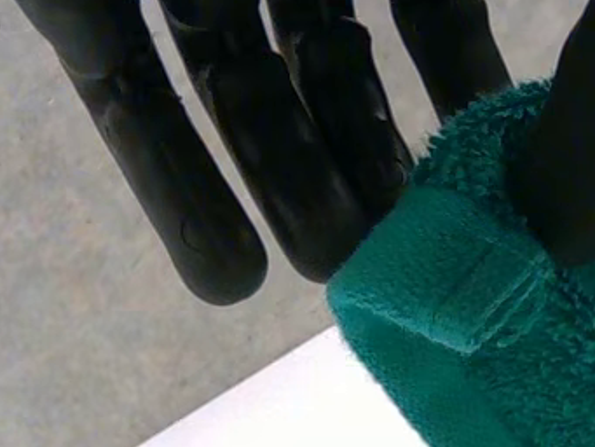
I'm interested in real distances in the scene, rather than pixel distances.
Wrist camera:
[request] what is distance between point (23,304) and point (109,201)
Round it.
[reply] They're about 12 centimetres apart.
[request] Estimate depth: point (23,304). Round it.
[reply] It's 64 centimetres away.
[request] What's the spatial distance between point (421,102) and point (168,268)? Round it.
[reply] Approximately 30 centimetres.
[request] Give the range difference of point (421,102) relative to point (222,435). Round it.
[reply] Approximately 13 centimetres.
[request] I'm wondering how far point (222,435) is from point (20,93). Round it.
[reply] Looks like 34 centimetres.
[request] the depth at point (168,268)? Round it.
[reply] Estimated at 67 centimetres.
[request] Under 50 centimetres from the camera, point (20,93)? True or false?
[reply] False
[request] quick q: point (123,227) under 33 centimetres from the cam? True or false?
[reply] False
